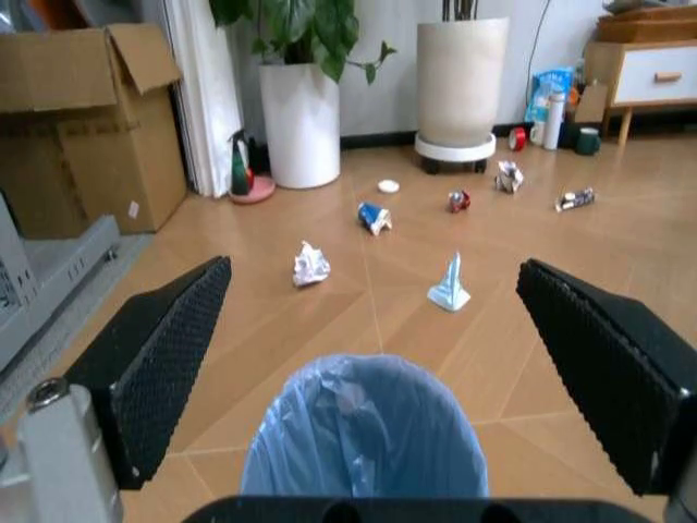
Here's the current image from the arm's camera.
[request] How long would a straight line from point <51, 43> to the bin at pixel <365, 437> be in centimetres?
[reply] approx. 135.7 centimeters
[request] camera to point <431, 337> distance pls
In centimetres, please.
[reply] approx. 85.7 centimeters
[request] For this image, determine the depth of point <499, 274>. In centimetres, please.
[reply] approx. 104.7 centimeters
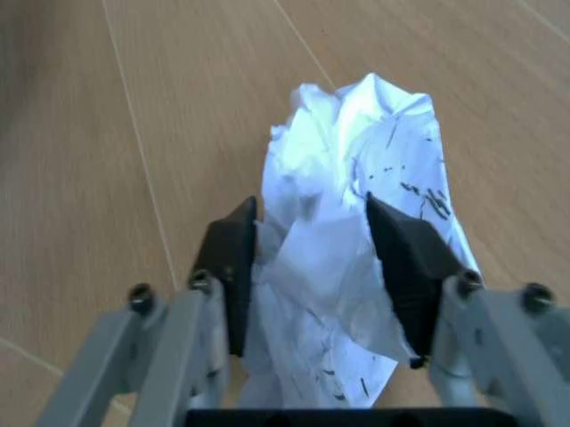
[request] How long would a straight line from the wad at pixel <348, 177> to point <450, 232> be in centimetres?
[reply] approx. 4.8 centimeters
[request] camera to the wad at pixel <348, 177> distance pls
In centimetres, please.
[reply] approx. 13.6 centimeters
[request] For this image, determine the depth of point <316, 308>. In centimetres, please.
[reply] approx. 11.6 centimeters
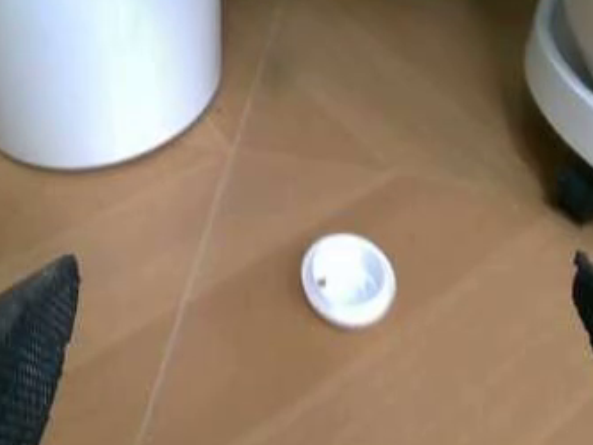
[request] How long would a straight line from point <348, 246> to the white disc at pixel <349, 278> be in centimetres?
[reply] approx. 3.1 centimeters
[request] camera to the white disc at pixel <349, 278> distance pls
In centimetres, please.
[reply] approx. 57.5 centimeters
[request] For this image, determine the depth of point <424, 260>. In centimetres, please.
[reply] approx. 61.5 centimeters
